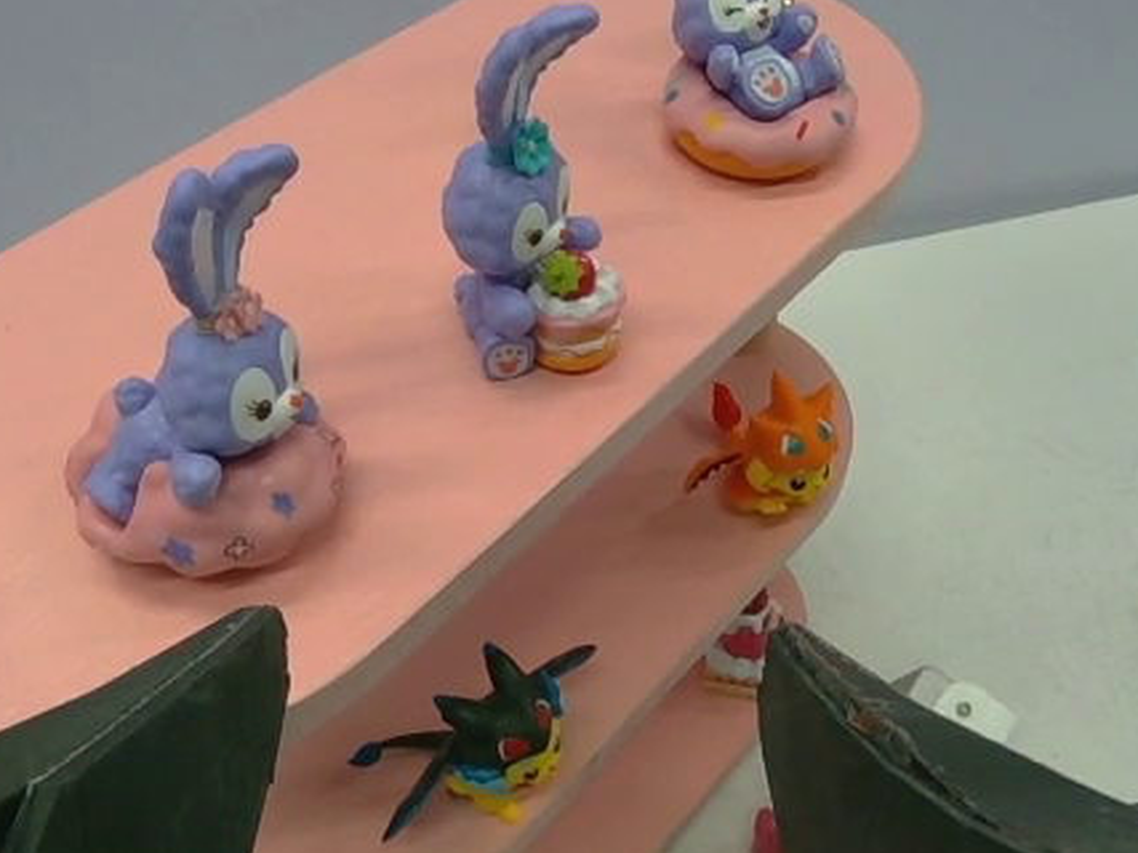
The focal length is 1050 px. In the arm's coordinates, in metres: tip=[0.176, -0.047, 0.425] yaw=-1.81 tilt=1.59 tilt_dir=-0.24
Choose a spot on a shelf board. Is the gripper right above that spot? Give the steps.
Shelf board: pixel (646, 566)
Spot straight below the gripper: (550, 845)
Offset right in the picture ~ 0.027 m
Offset up in the picture ~ 0.182 m
Picture right, in the arm's axes = (cos(yaw), sin(yaw)) = (cos(-1.81), sin(-1.81)) = (-0.237, -0.972)
Picture up, in the arm's axes = (-sin(yaw), cos(yaw)) = (0.972, -0.237)
Move = offset right * picture right + offset up * picture up = 0.027 * (-0.237, -0.972) + 0.182 * (0.972, -0.237) = (0.171, -0.069) m
Target = tip + move = (0.176, -0.047) + (0.171, -0.069) = (0.347, -0.116) m
Length of the move = sqrt(0.171**2 + (-0.069)**2) = 0.184 m
Lined up (within 0.02 m)? 0.184 >= 0.02, so no
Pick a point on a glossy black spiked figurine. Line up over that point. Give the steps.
Glossy black spiked figurine: pixel (497, 745)
Spot straight below the gripper: (550, 845)
Offset right in the picture ~ -0.024 m
Offset up in the picture ~ 0.074 m
Picture right, in the arm's axes = (cos(yaw), sin(yaw)) = (cos(-1.81), sin(-1.81)) = (-0.237, -0.972)
Picture up, in the arm's axes = (-sin(yaw), cos(yaw)) = (0.972, -0.237)
Move = offset right * picture right + offset up * picture up = -0.024 * (-0.237, -0.972) + 0.074 * (0.972, -0.237) = (0.078, 0.006) m
Target = tip + move = (0.176, -0.047) + (0.078, 0.006) = (0.254, -0.041) m
Length of the move = sqrt(0.078**2 + 0.006**2) = 0.078 m
Lined up before moving (within 0.02 m)? 0.078 >= 0.02, so no
